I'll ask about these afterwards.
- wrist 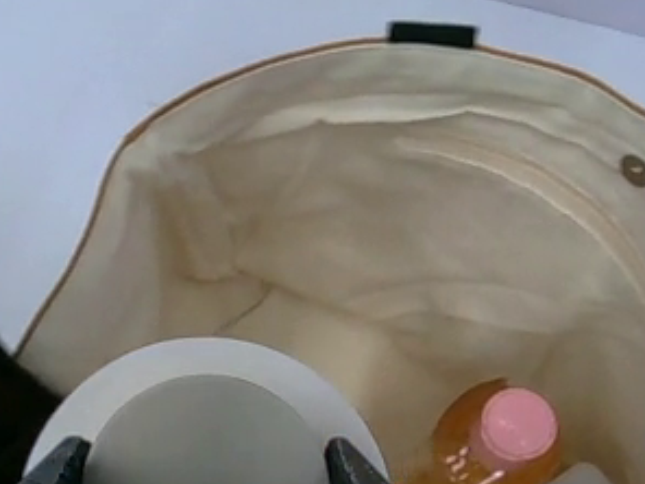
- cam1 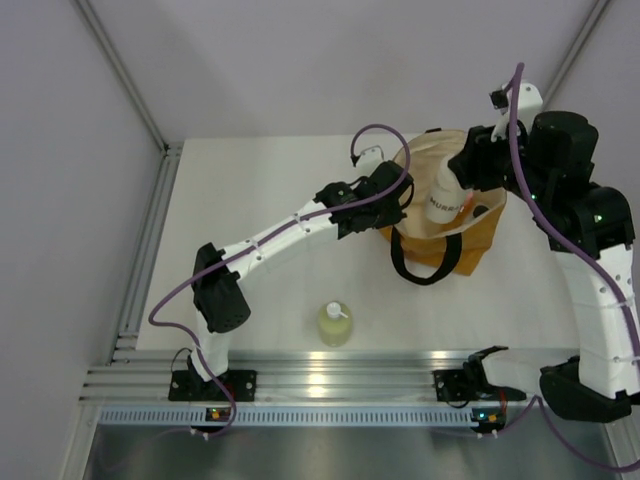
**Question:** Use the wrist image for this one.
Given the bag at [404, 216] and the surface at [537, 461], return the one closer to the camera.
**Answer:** surface at [537, 461]

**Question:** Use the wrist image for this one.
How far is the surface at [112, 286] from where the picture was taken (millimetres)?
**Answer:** 355

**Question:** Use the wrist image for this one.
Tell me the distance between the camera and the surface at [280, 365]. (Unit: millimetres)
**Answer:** 159

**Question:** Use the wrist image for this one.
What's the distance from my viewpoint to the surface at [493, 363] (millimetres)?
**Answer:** 481

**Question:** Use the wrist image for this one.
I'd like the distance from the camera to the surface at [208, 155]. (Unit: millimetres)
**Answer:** 372

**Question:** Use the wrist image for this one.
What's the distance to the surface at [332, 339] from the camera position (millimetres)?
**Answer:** 554

